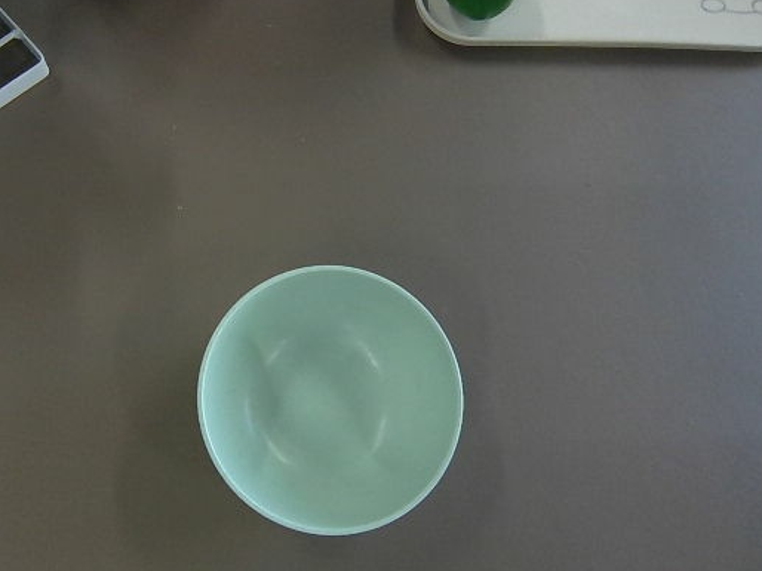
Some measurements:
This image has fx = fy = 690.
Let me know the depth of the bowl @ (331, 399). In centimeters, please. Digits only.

39.8

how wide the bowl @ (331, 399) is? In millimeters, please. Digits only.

135

